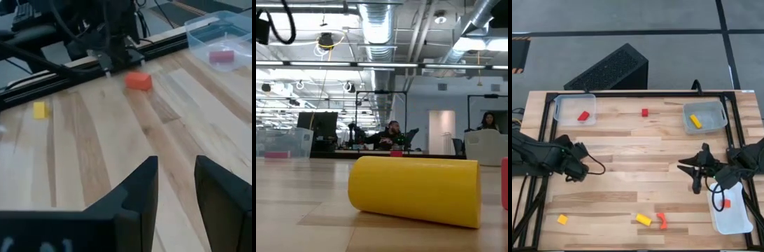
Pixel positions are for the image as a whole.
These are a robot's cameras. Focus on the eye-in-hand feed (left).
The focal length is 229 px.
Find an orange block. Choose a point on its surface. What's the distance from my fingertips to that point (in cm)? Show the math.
Where the fingertips would meet: at (178, 166), depth ~ 10.9 cm
Orange block: at (137, 81), depth ~ 55.5 cm
Ahead = object depth - fingertip depth = 55.5 - 10.9 = 44.6 cm
Right of the fingertips ~ -5.5 cm
Down from the fingertips ~ -13.0 cm
Distance = sqrt(ahead**2 + right**2 + down**2) = sqrt(44.6**2 + (-5.5)**2 + (-13.0)**2) = 46.8 cm
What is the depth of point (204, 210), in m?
0.09
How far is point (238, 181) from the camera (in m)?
0.08
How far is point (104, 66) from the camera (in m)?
0.64
